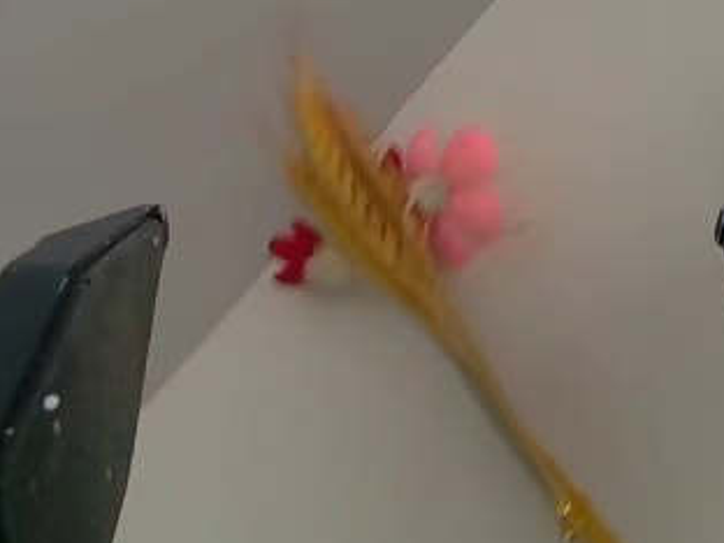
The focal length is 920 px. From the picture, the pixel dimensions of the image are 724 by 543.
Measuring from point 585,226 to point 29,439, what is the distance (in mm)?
234

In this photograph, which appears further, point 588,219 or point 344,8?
point 344,8

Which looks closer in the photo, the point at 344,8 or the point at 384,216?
the point at 384,216

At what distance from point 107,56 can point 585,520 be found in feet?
1.01

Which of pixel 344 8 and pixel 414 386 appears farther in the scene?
pixel 344 8

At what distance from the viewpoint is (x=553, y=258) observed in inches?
11.04

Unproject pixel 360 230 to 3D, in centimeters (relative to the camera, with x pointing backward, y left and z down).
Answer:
(-29.7, 0.0, -1.4)

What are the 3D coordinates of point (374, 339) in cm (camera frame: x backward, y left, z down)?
(-29.9, -0.4, 2.2)

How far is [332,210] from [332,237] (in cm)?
1.0

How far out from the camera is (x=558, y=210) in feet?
0.94

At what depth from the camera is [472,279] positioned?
291 millimetres

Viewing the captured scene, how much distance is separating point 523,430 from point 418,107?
12.6cm

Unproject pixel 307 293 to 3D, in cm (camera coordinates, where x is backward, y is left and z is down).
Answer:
(-31.9, 1.9, 0.7)

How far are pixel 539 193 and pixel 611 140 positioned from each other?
0.03 meters

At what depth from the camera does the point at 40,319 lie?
73mm

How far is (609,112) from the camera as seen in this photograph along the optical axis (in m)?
0.29

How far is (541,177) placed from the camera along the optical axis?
294mm

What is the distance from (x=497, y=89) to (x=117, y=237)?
245 mm

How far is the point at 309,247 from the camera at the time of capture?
1.058 feet

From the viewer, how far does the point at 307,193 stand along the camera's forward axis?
319 mm

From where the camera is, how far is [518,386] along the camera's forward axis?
0.27m
